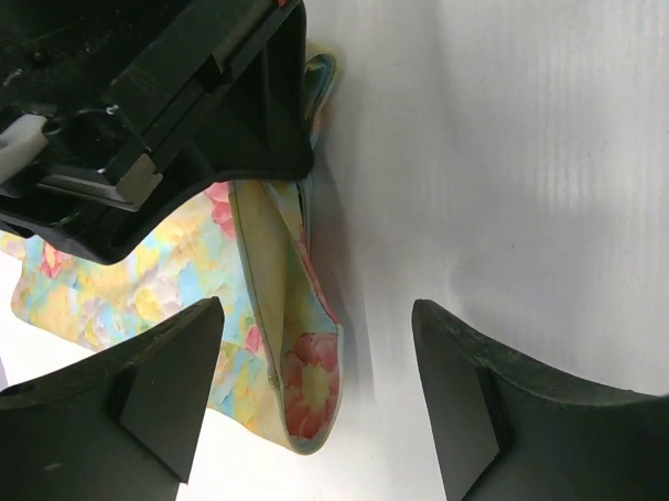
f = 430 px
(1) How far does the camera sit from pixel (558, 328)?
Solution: 0.148 meters.
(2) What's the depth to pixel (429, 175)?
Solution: 0.166 meters.
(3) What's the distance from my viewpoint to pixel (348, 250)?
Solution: 0.193 meters.
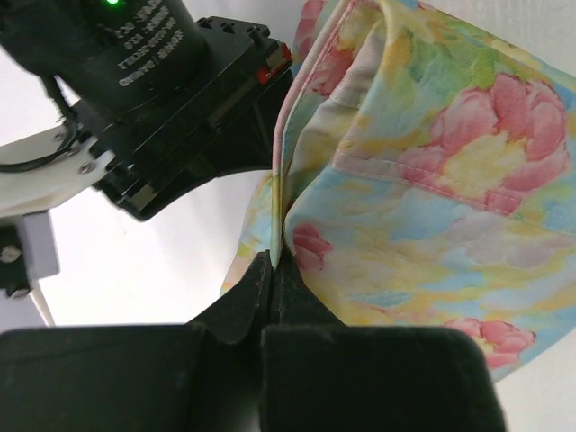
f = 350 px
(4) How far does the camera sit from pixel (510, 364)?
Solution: 0.178 meters.
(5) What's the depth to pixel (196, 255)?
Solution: 0.302 meters.
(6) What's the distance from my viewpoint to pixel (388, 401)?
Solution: 0.029 meters.
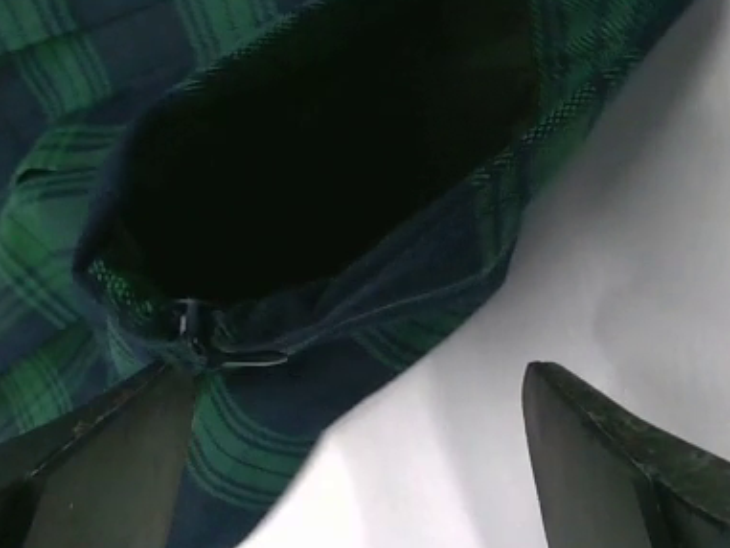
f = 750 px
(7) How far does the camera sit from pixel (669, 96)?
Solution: 0.149 meters.
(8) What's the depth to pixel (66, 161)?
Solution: 0.233 meters.
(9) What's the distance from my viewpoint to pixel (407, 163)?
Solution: 0.176 meters.
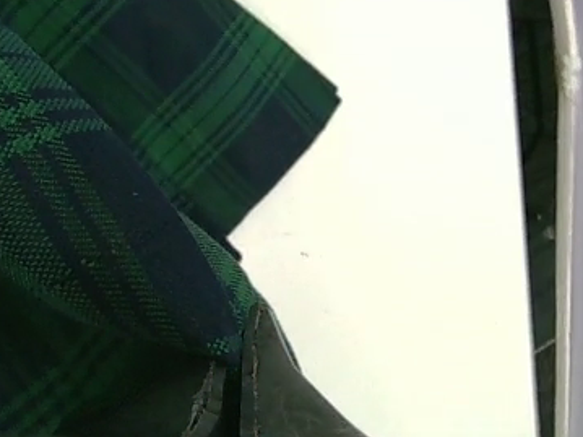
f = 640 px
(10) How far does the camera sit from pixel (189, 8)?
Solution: 0.332 meters.
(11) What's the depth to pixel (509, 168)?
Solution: 0.495 meters.
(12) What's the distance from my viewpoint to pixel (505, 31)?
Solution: 0.465 meters.
